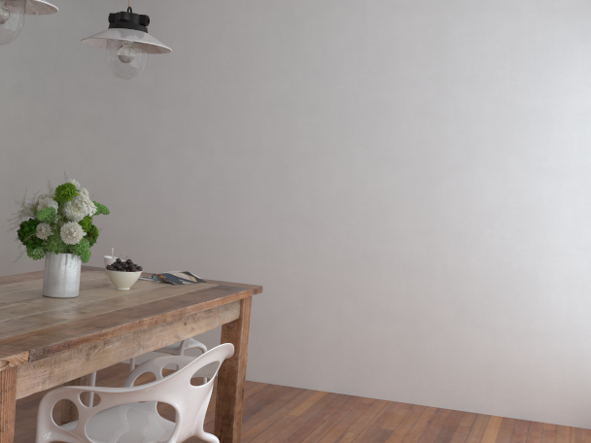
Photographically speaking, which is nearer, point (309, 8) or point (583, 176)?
point (583, 176)

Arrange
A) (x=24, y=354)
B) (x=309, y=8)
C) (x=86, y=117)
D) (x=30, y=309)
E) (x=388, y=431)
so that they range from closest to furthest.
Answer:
(x=24, y=354) < (x=30, y=309) < (x=388, y=431) < (x=309, y=8) < (x=86, y=117)

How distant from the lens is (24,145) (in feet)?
18.9

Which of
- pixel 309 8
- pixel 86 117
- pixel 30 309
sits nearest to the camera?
pixel 30 309

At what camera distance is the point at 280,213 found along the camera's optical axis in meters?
5.21

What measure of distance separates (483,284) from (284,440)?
58.0 inches

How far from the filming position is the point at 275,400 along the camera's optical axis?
4.87 metres

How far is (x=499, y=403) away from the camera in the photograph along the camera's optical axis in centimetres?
483

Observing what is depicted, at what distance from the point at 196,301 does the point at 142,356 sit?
7.35ft

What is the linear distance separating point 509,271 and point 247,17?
86.0 inches

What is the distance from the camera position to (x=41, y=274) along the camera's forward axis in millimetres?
3910

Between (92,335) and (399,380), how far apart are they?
2706 millimetres

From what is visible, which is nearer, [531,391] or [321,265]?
[531,391]

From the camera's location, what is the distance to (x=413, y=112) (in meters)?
4.94

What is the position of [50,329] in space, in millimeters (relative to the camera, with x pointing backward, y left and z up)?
(-2666, 737, -324)

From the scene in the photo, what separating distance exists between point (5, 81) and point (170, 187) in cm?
140

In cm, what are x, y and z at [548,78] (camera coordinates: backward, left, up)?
(-469, -141, 80)

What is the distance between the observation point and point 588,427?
468cm

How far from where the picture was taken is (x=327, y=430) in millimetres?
4355

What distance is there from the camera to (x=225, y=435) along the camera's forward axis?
13.1 feet

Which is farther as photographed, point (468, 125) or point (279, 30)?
point (279, 30)

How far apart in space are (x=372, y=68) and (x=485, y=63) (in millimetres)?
657

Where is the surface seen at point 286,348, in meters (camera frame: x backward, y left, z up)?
(-5.22, 0.05, -0.76)
